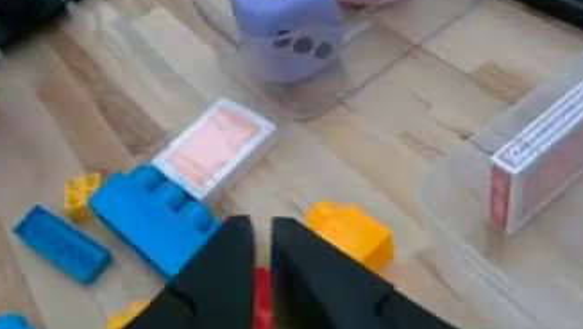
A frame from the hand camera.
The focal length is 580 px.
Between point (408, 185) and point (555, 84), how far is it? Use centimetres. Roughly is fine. about 12 cm
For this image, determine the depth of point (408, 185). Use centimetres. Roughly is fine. about 45 cm
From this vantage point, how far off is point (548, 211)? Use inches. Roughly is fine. about 16 in
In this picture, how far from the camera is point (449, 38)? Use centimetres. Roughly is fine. about 54 cm
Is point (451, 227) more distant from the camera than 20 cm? yes
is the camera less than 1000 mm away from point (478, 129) yes
